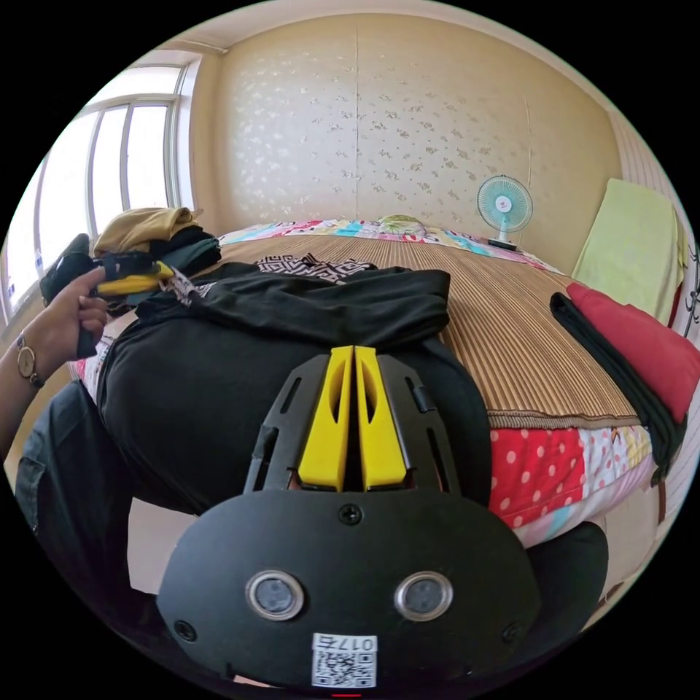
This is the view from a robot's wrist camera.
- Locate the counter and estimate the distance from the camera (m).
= not in this picture
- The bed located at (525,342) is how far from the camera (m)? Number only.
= 0.221
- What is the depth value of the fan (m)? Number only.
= 0.859
